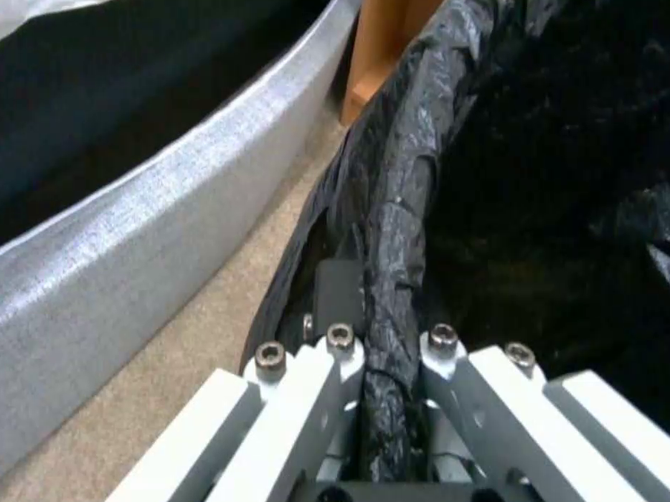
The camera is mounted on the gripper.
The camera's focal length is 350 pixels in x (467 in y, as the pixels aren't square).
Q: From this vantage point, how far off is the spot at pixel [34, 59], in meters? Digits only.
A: 0.235
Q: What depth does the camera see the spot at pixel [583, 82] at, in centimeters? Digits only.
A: 17.2
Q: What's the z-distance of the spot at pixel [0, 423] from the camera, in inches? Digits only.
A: 12.5
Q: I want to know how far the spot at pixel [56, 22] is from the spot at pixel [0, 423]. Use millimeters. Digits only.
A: 273
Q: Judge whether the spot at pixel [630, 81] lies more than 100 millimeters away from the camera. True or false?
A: True.
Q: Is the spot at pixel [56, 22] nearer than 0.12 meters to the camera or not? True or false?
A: False.
